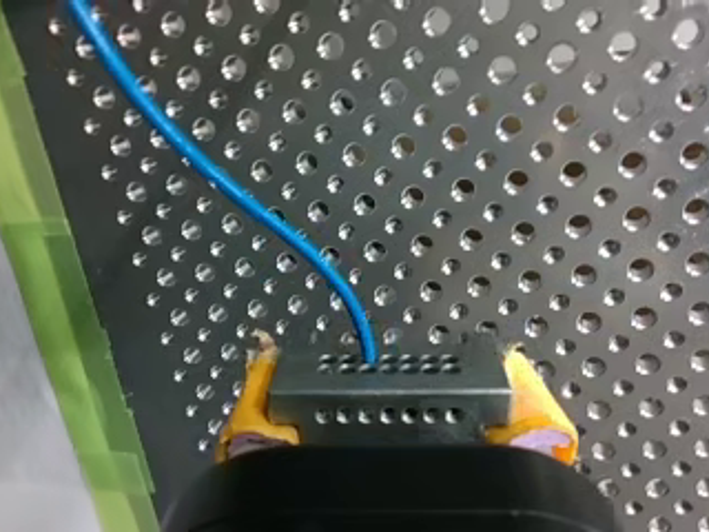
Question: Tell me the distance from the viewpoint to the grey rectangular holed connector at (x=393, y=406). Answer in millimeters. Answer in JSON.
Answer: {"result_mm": 109}

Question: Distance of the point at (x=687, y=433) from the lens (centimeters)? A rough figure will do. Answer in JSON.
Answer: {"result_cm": 27}

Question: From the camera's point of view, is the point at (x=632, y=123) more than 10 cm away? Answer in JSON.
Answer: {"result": true}

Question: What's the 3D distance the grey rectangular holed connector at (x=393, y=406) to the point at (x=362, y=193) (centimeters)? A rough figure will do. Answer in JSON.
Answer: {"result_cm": 17}

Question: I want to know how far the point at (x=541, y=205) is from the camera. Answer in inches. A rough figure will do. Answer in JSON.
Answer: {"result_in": 10}

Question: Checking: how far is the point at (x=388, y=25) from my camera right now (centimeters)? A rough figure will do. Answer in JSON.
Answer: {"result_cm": 24}

